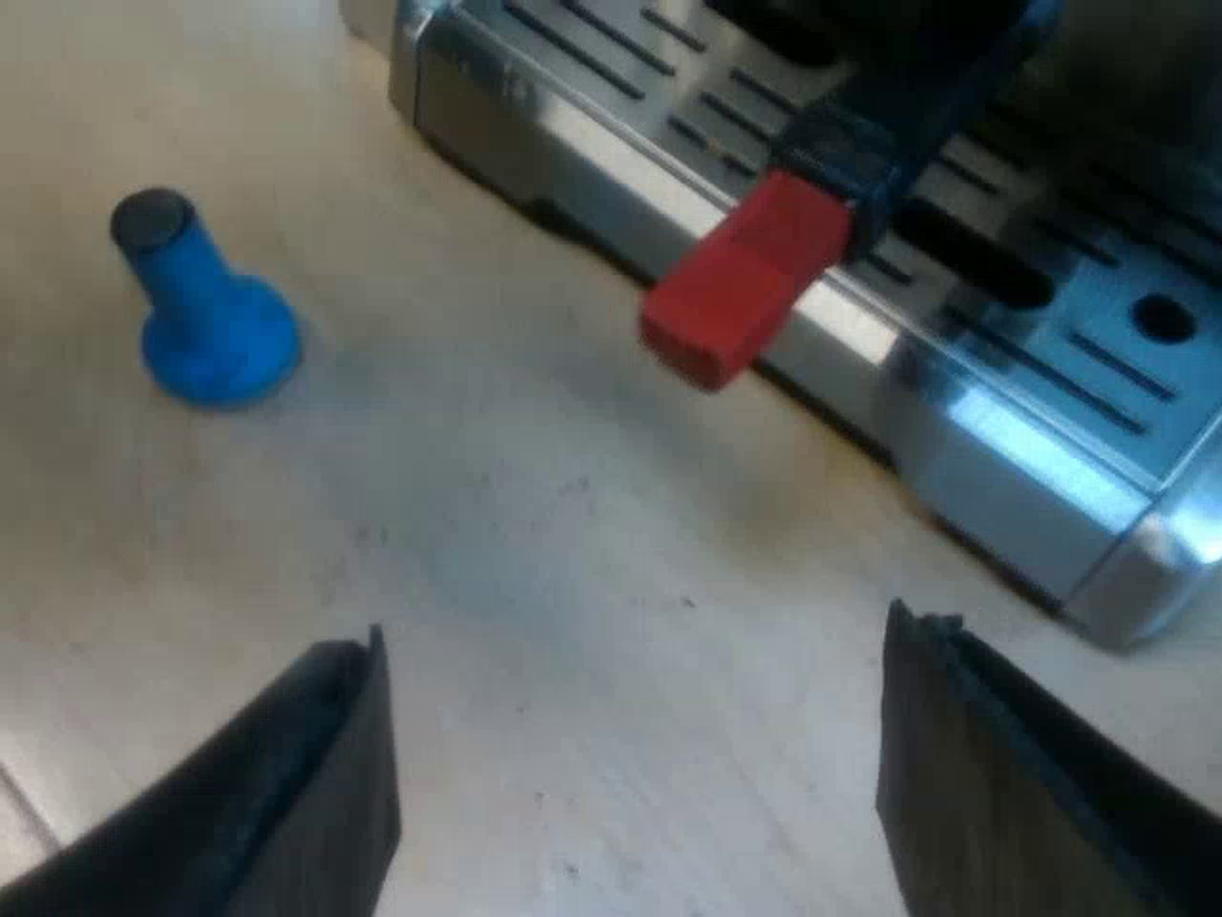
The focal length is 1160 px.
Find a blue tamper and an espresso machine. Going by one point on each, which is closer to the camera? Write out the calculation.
Blue tamper: at (207, 306), depth: about 36.4 cm
Espresso machine: at (1032, 440), depth: about 32.6 cm
Depths: 32.6 < 36.4
Closer: espresso machine
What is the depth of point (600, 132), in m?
0.384
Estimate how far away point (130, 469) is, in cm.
38.2
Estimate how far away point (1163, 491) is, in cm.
31.5
